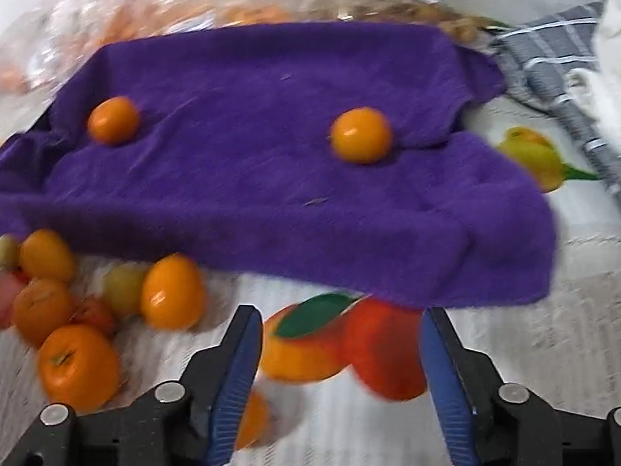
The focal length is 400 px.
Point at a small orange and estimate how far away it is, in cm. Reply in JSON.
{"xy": [362, 134], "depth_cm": 22.5}
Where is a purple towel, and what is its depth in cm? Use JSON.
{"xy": [228, 175], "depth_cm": 24.3}
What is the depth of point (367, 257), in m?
0.181
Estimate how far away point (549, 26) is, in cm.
28.1
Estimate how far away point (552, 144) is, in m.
0.257
